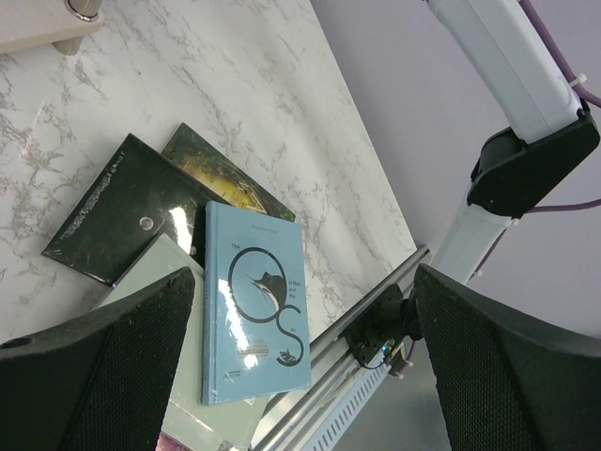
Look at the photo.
Which way, leftward or rightward in the camera's view, must the black book located at (143, 197) be slid to knock into the light blue book located at (255, 295)?
rightward
If a wiper moved leftward across the whole photo, which would it pass later, the black book located at (143, 197) or the light blue book located at (255, 295)?
the black book
